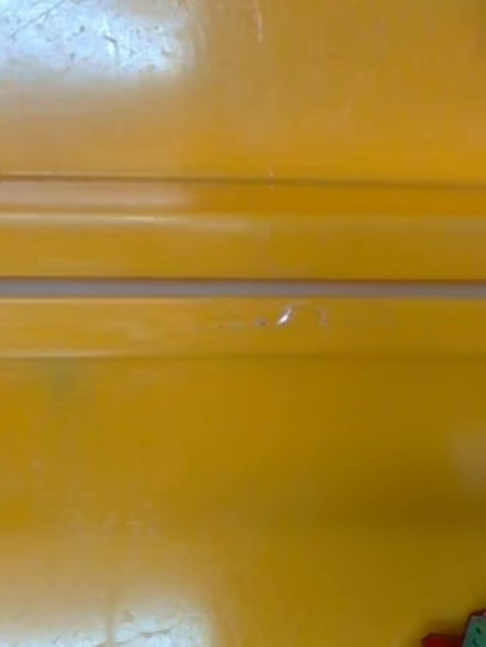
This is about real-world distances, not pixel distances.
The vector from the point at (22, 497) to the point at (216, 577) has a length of 2.9 inches.
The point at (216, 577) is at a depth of 10.0 inches.
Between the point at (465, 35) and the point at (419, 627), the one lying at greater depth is the point at (419, 627).
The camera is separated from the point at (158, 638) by 10.2 inches.
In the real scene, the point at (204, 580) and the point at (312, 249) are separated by 5.7 inches, point to point.
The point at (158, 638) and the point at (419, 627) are 3.9 inches apart.
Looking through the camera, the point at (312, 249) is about 6.5 inches away.
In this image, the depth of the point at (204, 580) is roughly 10.0 inches.
